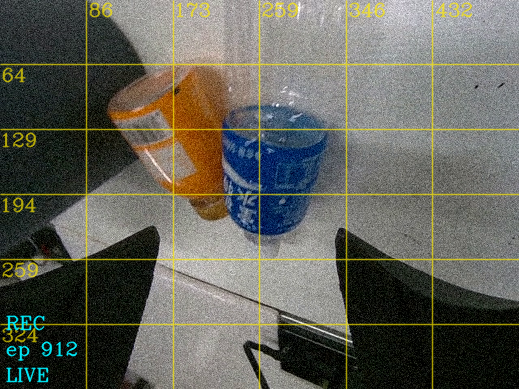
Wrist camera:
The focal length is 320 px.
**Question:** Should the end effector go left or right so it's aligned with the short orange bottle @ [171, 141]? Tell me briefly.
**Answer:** Left, that's it.

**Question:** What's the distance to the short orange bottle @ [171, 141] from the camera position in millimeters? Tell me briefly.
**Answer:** Approximately 203 mm.

